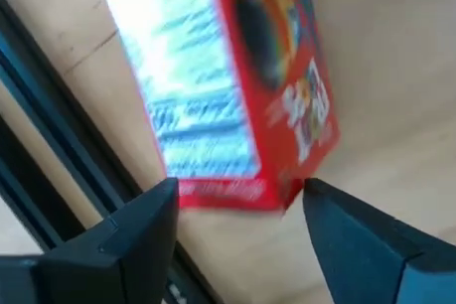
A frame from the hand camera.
Q1. Tell me the sideways distance I'd have to cover to line up with the glossy red cardboard cereal box seen at (234, 85). In m, please.
A1. left 0.005 m

Q2. distance from camera to the glossy red cardboard cereal box seen at (234, 85) in m?
A2. 0.090 m

